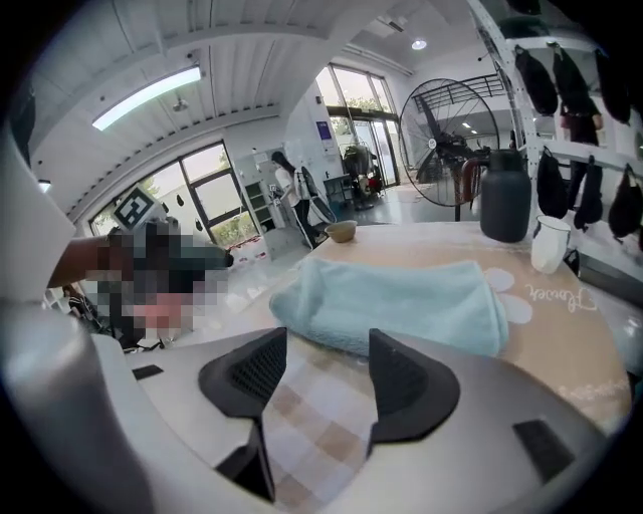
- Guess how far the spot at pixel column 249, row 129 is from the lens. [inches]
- 89.7 inches.
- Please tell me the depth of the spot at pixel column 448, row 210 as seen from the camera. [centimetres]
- 173.7 centimetres.
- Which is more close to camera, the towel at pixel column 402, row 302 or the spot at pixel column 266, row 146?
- The towel at pixel column 402, row 302.
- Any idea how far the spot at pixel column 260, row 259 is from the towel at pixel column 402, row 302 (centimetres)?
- 278.0 centimetres.
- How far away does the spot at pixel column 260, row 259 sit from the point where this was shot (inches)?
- 104.4 inches.
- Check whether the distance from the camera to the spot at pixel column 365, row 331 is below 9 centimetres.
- No.
